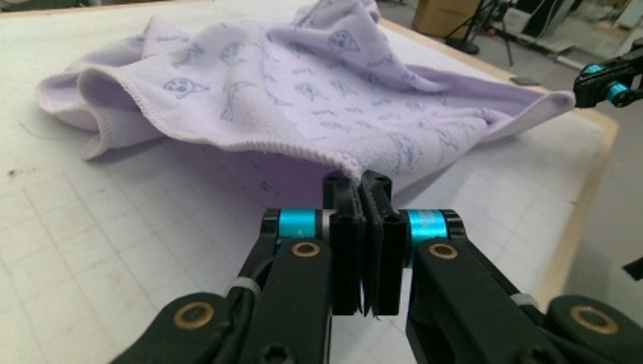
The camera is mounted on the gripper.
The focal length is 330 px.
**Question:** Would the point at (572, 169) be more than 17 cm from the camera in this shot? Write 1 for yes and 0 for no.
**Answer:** 1

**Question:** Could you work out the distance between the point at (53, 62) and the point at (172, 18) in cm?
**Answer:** 15.8 cm

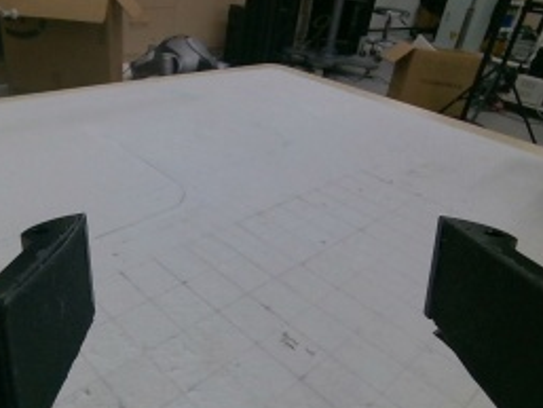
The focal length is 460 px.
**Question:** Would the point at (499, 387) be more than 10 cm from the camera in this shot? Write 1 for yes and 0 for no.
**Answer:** 0

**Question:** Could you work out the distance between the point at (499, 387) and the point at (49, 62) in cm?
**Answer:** 245.8 cm

